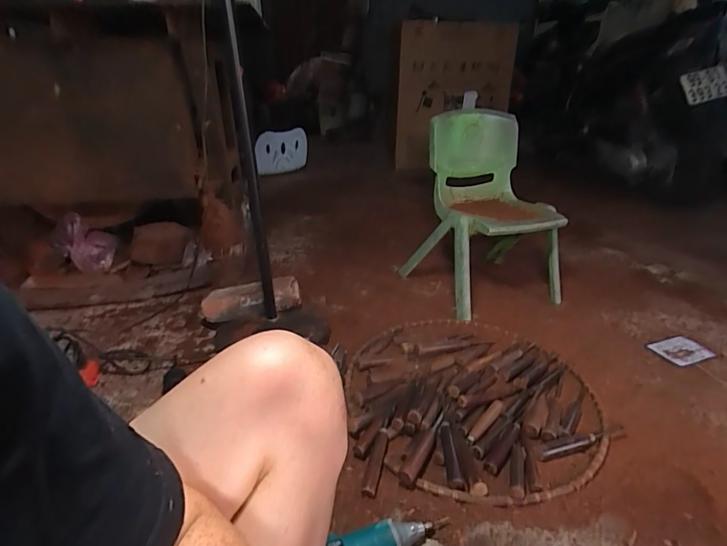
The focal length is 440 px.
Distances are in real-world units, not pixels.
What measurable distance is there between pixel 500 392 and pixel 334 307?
21.57 inches

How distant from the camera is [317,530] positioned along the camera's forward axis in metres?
0.36

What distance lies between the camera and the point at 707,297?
1.37 metres

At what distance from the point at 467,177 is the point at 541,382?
687 millimetres

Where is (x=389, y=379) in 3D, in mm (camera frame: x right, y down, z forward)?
(55, 222, 914)

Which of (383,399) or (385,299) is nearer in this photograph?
(383,399)

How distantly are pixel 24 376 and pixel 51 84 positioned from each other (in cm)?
142.6

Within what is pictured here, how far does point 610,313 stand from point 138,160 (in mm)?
1504

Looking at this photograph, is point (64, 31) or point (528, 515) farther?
point (64, 31)

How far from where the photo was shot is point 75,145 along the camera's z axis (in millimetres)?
1335

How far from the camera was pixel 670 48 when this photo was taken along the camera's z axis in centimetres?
189.2

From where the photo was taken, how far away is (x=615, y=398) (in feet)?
3.16

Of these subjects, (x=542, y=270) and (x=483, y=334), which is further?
(x=542, y=270)

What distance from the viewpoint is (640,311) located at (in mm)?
1294

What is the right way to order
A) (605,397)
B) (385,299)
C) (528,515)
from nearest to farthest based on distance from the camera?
(528,515) < (605,397) < (385,299)

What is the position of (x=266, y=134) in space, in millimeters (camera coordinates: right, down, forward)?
(-596, -851, 2699)

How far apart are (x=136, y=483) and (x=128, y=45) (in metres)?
1.35

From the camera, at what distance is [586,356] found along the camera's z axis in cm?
107.1

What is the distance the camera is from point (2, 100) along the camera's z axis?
1.25 meters

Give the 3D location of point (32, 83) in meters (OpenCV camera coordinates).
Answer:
(-0.940, -0.537, 1.243)

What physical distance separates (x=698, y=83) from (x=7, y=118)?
8.258 feet

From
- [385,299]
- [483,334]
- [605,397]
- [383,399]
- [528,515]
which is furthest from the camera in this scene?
[385,299]

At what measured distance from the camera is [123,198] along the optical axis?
1419 mm
